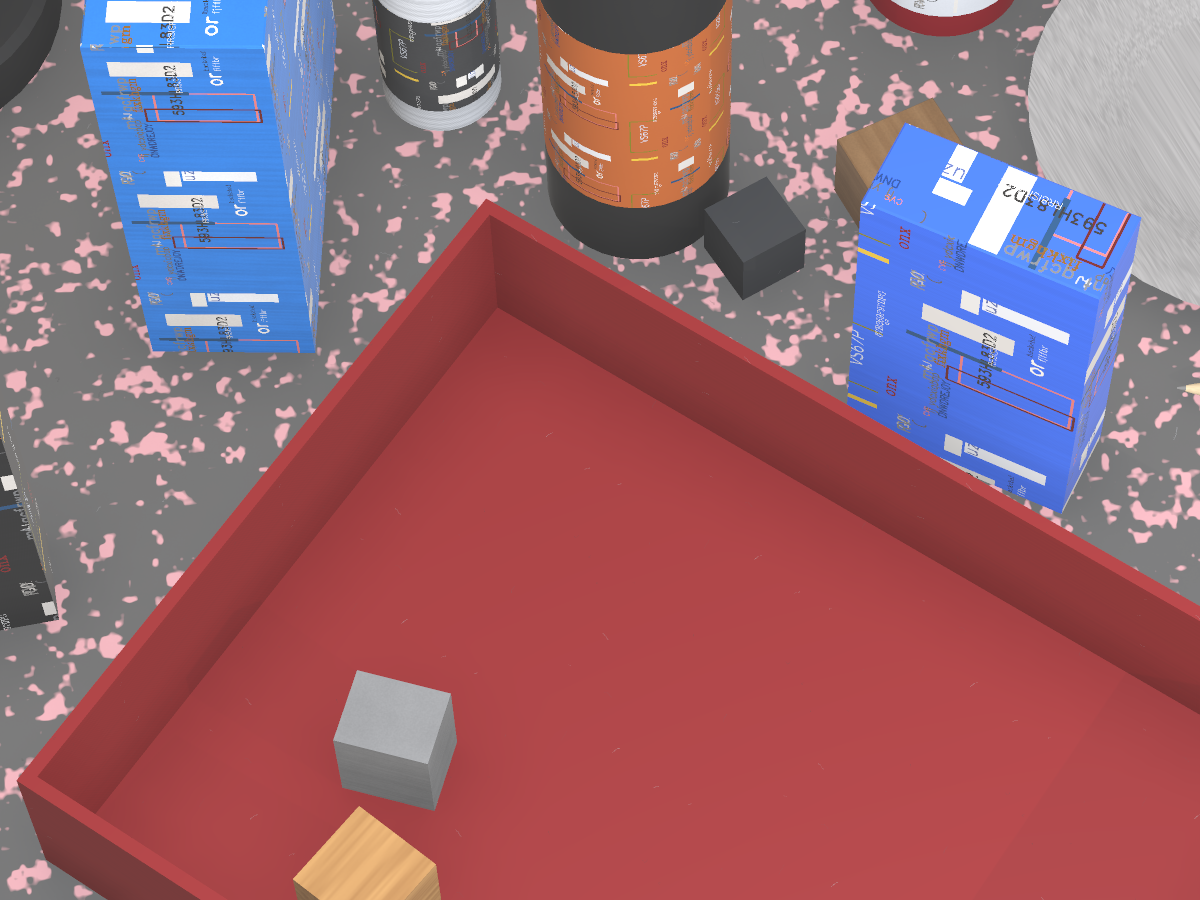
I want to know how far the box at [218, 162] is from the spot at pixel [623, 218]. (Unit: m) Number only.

0.19

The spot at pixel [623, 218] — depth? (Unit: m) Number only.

1.62

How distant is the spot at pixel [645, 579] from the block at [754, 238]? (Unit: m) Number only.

0.15

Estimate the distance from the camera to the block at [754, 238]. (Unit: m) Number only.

1.61

